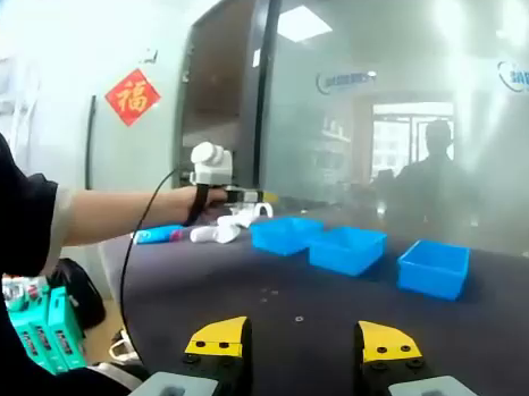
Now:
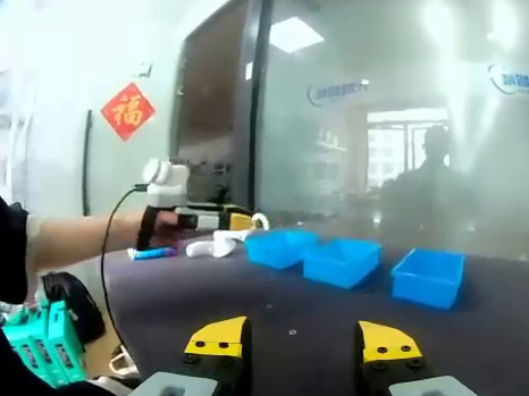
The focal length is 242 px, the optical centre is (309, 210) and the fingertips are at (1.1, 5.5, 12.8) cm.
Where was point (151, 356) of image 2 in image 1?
[153, 342]
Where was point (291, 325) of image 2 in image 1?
[297, 312]
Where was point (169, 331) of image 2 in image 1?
[172, 319]
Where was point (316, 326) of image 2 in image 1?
[320, 313]
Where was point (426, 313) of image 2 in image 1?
[430, 304]
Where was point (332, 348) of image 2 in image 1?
[334, 339]
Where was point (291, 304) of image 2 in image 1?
[296, 291]
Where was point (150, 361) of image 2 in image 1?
[151, 348]
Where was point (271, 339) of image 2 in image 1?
[275, 328]
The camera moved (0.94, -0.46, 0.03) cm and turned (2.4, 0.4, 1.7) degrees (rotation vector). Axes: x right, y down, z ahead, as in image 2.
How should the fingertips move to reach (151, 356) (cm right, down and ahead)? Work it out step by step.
In image 1: (153, 342)
Lens distortion: too large to triangulate
Depth by eye ≈ 19.5 cm
Right of the camera ≈ -18.2 cm
Down from the camera ≈ 16.9 cm
From the fingertips = (right, down, depth) - fingertips = (-18.2, 16.9, 19.5) - (1.1, 5.5, 12.8) = (-19.3, 11.4, 6.7) cm
Between the fingers? no
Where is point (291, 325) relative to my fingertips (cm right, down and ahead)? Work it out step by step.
In image 1: (297, 312)
Lens distortion: small
Without the rotation = (297, 312) rotated by (-2.4, -0.4, -1.7) degrees = (298, 325)
Disparity in x = 298 - 291 = 7 px, too small to triangulate
Depth by eye ≈ 30.2 cm
Right of the camera ≈ -2.4 cm
Down from the camera ≈ 15.7 cm
From the fingertips = (right, down, depth) - fingertips = (-2.4, 15.7, 30.2) - (1.1, 5.5, 12.8) = (-3.5, 10.2, 17.4) cm
Between the fingers? no
